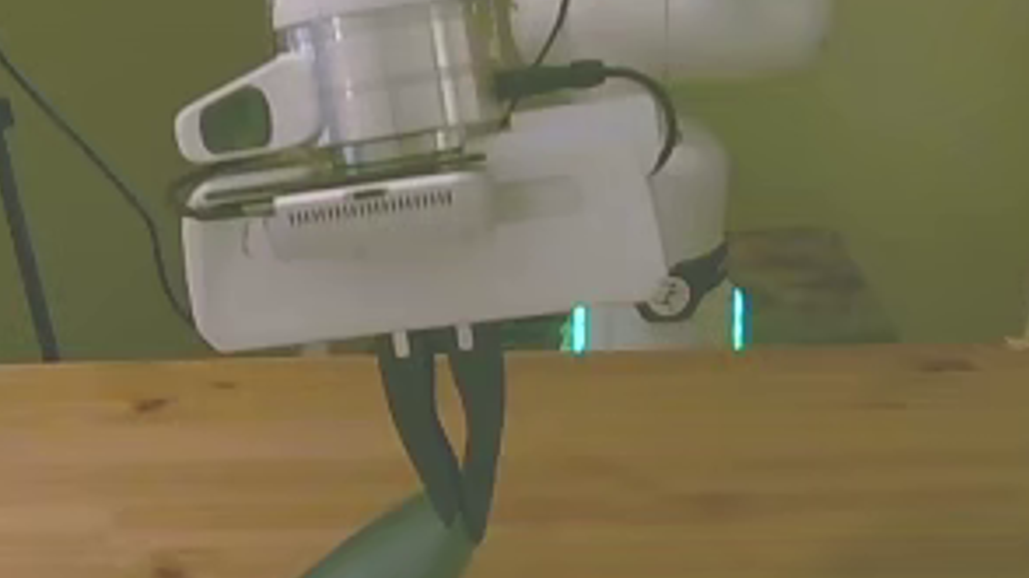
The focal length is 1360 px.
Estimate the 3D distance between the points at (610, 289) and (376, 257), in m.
0.10
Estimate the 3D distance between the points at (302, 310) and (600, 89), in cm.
14.9
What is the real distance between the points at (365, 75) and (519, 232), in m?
0.09
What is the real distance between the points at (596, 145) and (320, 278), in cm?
12.4
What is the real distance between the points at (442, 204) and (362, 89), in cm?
5.9
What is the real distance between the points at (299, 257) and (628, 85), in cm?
14.8
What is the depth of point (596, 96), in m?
0.53
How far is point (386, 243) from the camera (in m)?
0.55
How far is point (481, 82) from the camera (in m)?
0.52
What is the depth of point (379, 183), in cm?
54.0
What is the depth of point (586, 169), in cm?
52.4
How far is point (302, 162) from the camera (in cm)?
53.3
